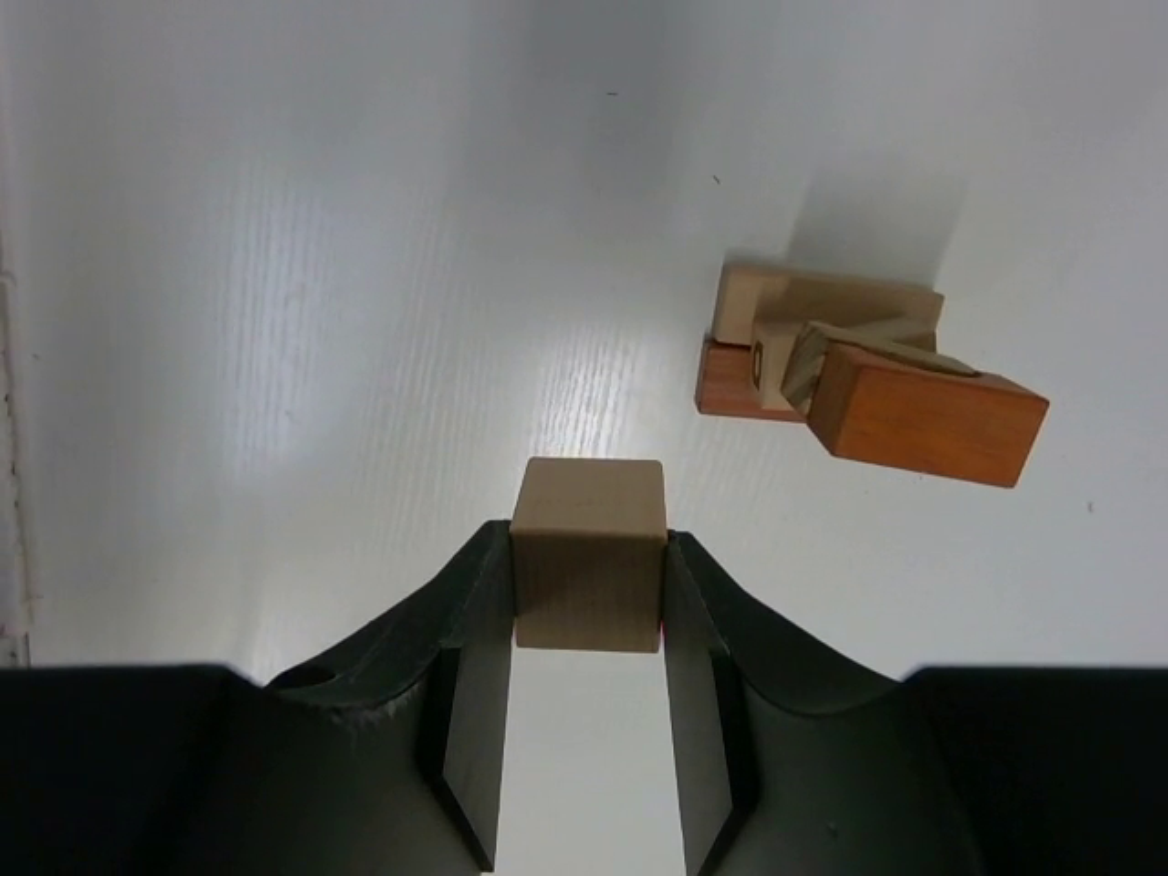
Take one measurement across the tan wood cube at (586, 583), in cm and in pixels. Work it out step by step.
Physical size ≈ 4.0 cm
Edges: (584, 651), (590, 459)
Size in pixels = √((590 - 584)² + (651 - 459)²) = 192 px
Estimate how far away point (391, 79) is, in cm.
27.3
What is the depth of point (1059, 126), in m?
0.279
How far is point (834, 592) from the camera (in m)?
0.354
